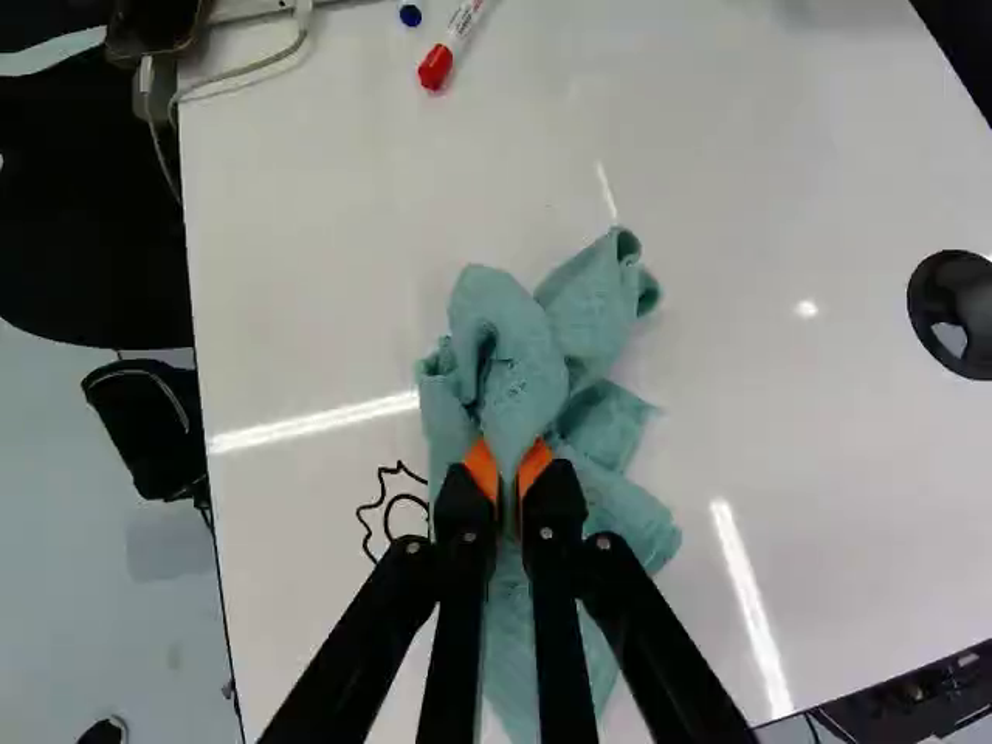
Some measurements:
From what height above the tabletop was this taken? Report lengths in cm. 23.1 cm.
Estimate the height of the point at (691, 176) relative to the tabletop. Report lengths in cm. 0.0 cm.
